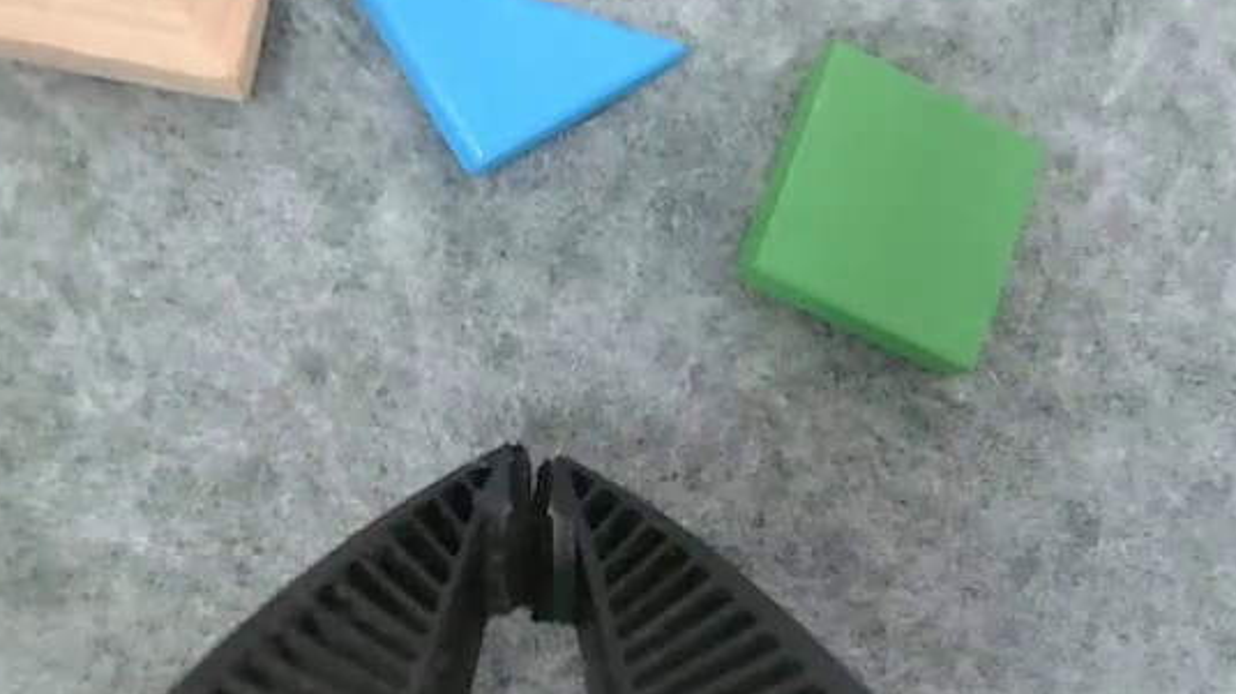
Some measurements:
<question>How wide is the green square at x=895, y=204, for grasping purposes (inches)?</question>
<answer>1.4 in.</answer>
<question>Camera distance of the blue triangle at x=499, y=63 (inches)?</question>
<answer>5.3 in.</answer>
